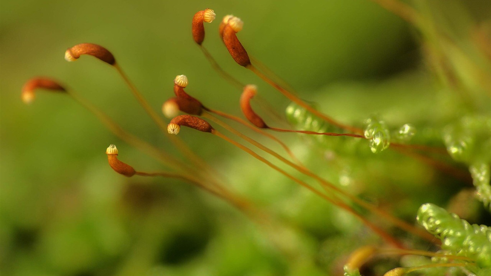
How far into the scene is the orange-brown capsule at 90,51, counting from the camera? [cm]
2.9 cm
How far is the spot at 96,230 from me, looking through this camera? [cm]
3.9 cm
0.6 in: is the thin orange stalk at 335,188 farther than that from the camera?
yes
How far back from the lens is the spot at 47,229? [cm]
4.0 cm
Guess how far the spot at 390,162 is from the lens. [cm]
3.5 cm
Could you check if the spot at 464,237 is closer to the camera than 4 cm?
yes
